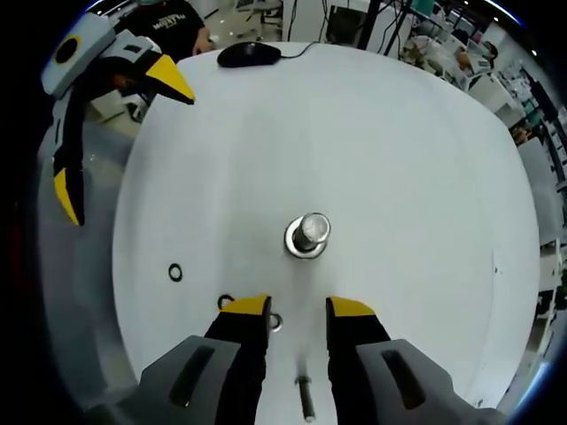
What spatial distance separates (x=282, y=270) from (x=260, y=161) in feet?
0.361

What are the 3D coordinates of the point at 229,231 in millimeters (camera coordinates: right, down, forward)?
(-56, 14, 170)

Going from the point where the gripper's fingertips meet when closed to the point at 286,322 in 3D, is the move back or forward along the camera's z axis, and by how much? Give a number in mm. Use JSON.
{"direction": "forward", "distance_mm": 25}

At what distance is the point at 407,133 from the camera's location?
0.206m

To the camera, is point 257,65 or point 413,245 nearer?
point 413,245

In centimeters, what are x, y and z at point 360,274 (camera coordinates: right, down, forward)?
(6.6, 5.5, 16.2)

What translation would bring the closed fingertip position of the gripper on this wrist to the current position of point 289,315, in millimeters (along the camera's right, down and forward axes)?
(-5, 27, 27)

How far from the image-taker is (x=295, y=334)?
148 mm

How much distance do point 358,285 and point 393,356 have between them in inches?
4.67

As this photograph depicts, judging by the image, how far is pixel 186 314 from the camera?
0.486ft

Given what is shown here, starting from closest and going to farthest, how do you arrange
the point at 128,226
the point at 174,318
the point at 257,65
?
the point at 174,318 < the point at 128,226 < the point at 257,65

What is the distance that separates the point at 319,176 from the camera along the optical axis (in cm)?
18.5

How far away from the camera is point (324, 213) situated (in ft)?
0.576

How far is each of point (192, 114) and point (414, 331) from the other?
386 mm

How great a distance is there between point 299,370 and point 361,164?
22.4 centimetres

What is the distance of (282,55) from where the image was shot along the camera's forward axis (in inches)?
9.56

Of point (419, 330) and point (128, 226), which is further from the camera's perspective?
point (128, 226)

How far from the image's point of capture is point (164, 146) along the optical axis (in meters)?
0.193

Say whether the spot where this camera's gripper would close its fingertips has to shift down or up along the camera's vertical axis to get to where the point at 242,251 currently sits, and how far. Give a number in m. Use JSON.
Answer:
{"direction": "up", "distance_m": 0.030}

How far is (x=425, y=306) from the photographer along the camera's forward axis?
15.3cm

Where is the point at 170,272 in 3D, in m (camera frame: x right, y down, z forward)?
(-0.122, 0.057, 0.158)

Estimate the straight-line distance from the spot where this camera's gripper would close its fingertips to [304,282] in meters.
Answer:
0.036

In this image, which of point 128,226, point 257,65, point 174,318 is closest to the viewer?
point 174,318

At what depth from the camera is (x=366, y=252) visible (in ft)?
0.550

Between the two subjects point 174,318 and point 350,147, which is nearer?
point 174,318

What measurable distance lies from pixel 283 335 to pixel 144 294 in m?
0.157

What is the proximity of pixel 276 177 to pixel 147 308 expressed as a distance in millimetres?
207
